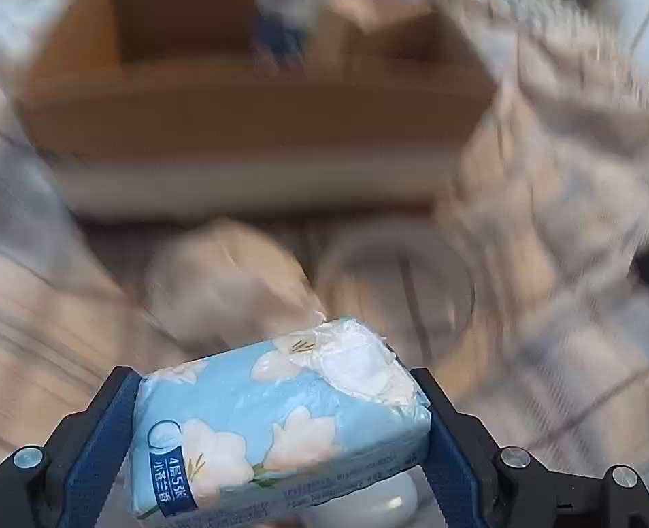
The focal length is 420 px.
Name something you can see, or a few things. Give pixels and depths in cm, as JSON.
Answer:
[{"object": "small white rounded case", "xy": [368, 514], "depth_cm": 13.8}, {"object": "light blue floral tissue pack", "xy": [273, 432], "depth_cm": 8.8}, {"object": "cardboard box", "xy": [259, 99], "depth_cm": 15.2}]

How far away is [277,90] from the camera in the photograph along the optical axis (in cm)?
15.1

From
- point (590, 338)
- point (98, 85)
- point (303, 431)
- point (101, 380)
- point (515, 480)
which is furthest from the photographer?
point (590, 338)

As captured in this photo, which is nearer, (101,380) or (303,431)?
(303,431)

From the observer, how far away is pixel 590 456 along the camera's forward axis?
14.0 cm

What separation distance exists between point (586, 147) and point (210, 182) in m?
0.317

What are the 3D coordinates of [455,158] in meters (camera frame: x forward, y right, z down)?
(0.212, 0.071, -0.055)

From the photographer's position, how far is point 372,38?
195 mm

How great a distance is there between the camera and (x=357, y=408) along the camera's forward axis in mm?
93

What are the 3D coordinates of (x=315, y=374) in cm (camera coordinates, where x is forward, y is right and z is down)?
(10.1, -0.2, 2.7)

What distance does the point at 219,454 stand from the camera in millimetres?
83

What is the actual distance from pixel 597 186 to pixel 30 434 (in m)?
0.352

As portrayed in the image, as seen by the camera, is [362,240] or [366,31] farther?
[362,240]

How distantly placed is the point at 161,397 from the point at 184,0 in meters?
0.292

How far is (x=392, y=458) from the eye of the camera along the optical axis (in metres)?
0.091

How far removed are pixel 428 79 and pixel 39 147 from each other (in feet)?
0.555

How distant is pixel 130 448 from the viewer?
87 millimetres

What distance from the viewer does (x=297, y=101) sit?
157mm
